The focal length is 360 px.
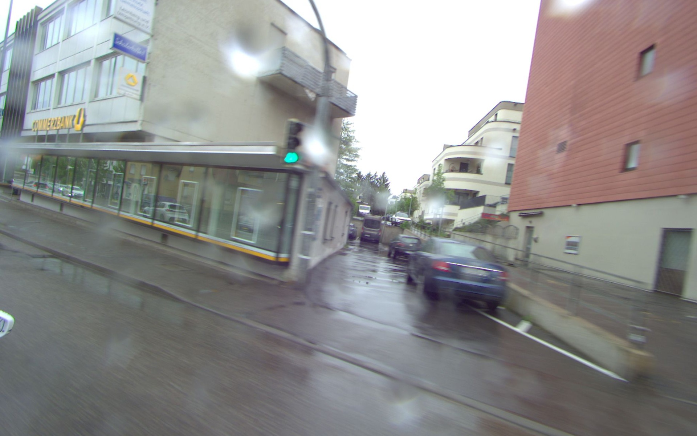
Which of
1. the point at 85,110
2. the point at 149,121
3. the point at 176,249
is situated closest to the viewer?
the point at 176,249

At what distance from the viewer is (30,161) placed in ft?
71.1

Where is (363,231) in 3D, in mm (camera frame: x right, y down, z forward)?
(1389, 424, 36379)

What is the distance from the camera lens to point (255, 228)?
8.65 m

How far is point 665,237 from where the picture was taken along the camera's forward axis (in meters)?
12.4

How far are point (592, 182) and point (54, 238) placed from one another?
70.0ft

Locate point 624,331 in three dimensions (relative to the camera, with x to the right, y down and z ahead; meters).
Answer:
(4.98, 1.82, 6.51)

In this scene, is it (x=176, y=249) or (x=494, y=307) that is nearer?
(x=494, y=307)

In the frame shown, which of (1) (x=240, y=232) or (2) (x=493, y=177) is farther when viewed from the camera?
(2) (x=493, y=177)

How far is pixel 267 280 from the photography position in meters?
8.21

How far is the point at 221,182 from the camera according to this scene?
9.79 meters

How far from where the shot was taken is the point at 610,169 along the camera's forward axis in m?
15.7

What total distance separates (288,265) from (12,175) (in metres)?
28.0

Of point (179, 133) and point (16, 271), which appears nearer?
point (16, 271)

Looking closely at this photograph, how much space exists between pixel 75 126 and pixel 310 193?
39.0 feet

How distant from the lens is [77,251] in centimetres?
895

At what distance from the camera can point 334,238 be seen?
52.1 ft

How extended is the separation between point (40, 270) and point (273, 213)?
15.9 ft

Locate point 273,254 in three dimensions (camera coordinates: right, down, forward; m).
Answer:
(-1.83, 0.63, 8.58)

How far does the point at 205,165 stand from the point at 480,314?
762 cm

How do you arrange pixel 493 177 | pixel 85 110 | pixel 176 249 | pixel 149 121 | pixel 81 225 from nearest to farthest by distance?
pixel 176 249
pixel 149 121
pixel 81 225
pixel 85 110
pixel 493 177

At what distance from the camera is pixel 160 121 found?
41.2 feet

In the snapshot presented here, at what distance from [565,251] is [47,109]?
28.2 metres
